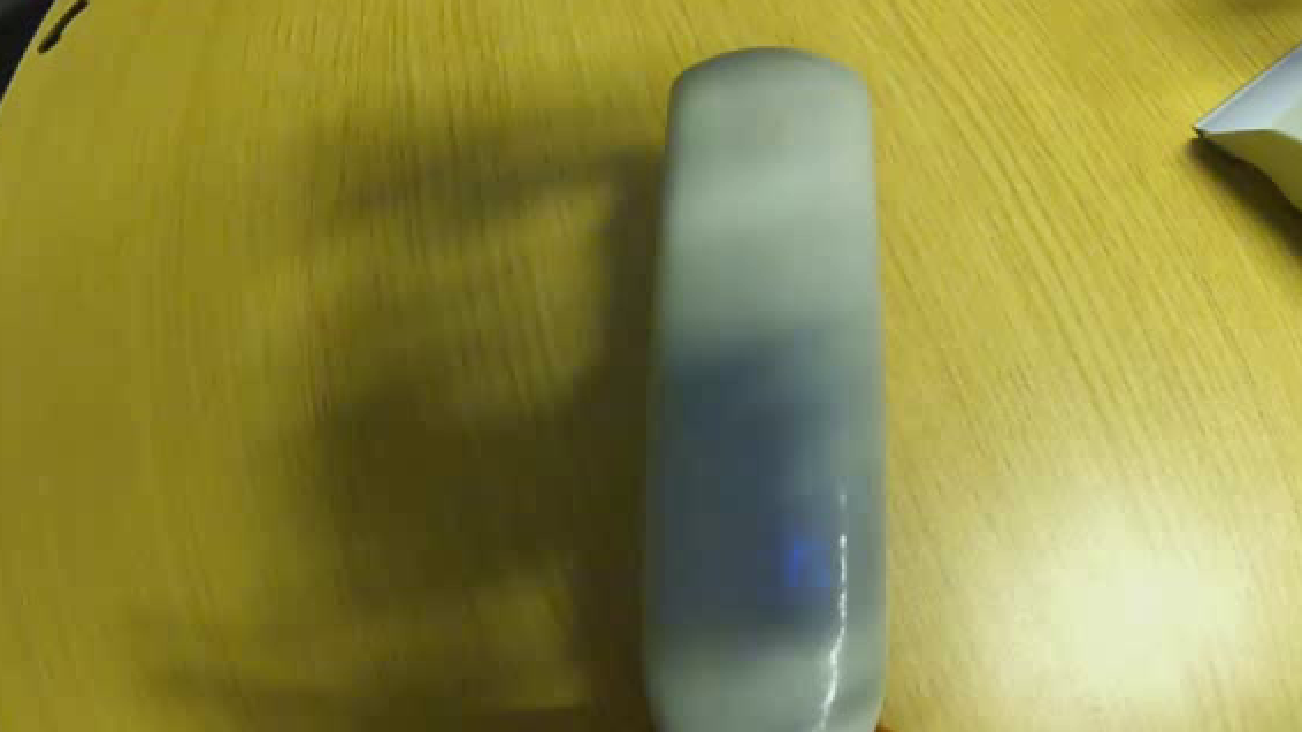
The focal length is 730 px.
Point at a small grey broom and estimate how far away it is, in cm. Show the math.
Position in the image: (767, 431)
Edge pixels: (645, 629), (884, 632)
Size in the image = sqrt((884 - 645)^2 + (632 - 629)^2) = 239 px
Actual size: about 3.3 cm
Depth = focal length * actual size / size in the image = 730 * 3.3 / 239 = 10.1 cm
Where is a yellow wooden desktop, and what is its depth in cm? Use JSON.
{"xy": [389, 291], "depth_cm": 16.3}
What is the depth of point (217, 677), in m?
0.150
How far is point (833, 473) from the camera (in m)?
0.101
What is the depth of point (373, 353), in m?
0.161
